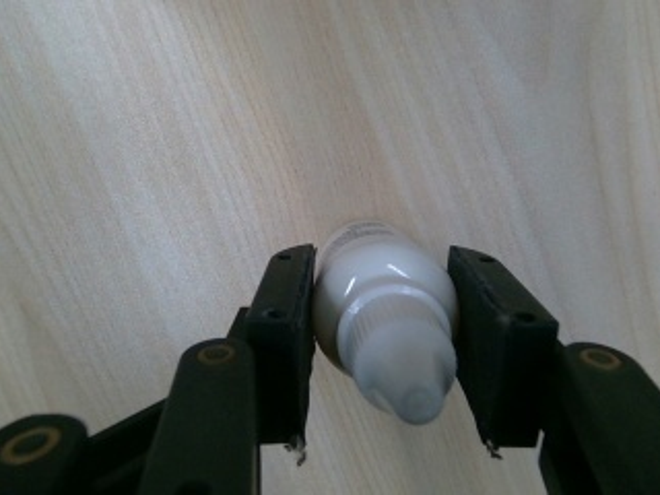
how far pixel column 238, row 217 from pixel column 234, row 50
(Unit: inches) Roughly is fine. 2 in.
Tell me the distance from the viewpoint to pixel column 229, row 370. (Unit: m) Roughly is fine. 0.07 m.
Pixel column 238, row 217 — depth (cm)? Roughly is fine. 14 cm.
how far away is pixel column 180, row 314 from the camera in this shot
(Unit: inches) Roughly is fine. 6 in.
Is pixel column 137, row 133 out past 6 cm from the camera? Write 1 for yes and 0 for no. 1
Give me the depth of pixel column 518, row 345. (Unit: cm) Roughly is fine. 7 cm.
